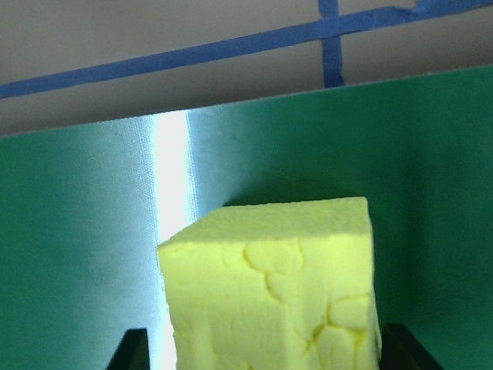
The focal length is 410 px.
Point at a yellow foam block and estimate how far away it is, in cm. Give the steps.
Pixel: (268, 283)
Edges: (170, 311), (373, 298)
Size in the image = √((373 − 170)² + (311 − 298)²) = 203 px
True size ≈ 5.5 cm
Distance from the camera = focal length × true size / size in the image = 410 × 5.5 / 203 = 11.1 cm
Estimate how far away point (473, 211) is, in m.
0.142
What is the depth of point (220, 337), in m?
0.112
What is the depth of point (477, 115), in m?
0.138
